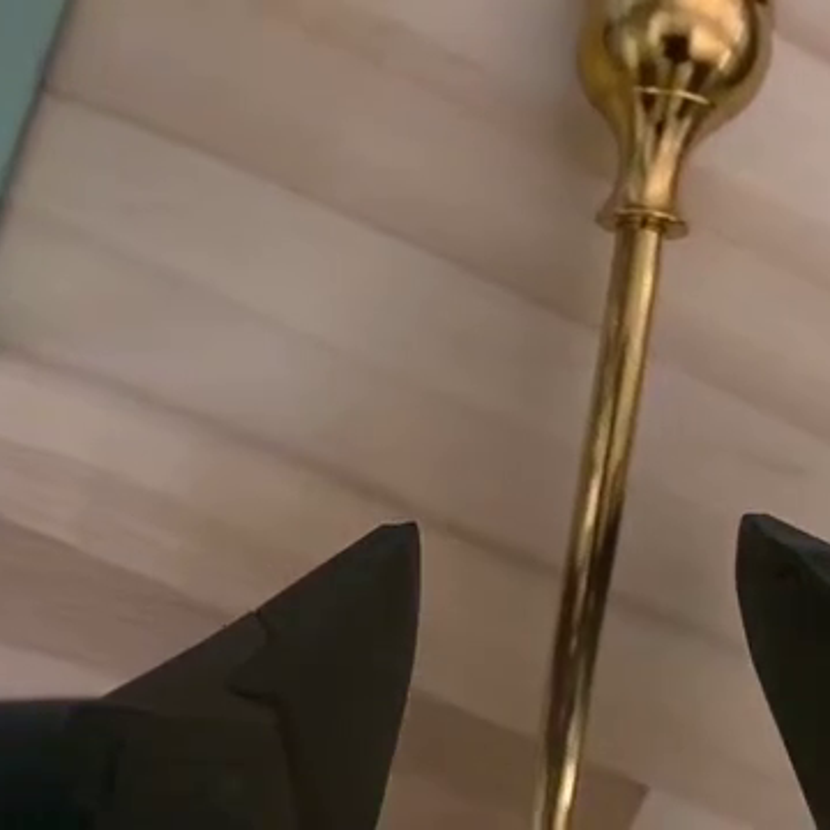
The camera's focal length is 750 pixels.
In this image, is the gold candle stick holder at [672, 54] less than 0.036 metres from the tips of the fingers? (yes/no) no
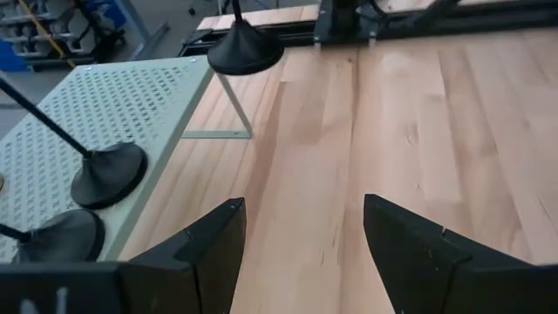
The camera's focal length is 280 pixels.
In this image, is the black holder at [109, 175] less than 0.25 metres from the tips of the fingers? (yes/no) yes
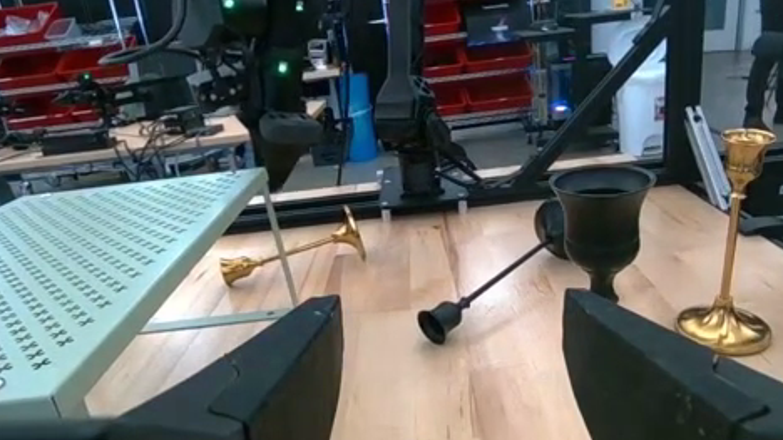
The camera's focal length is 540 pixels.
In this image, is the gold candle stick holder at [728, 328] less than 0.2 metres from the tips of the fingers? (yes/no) no
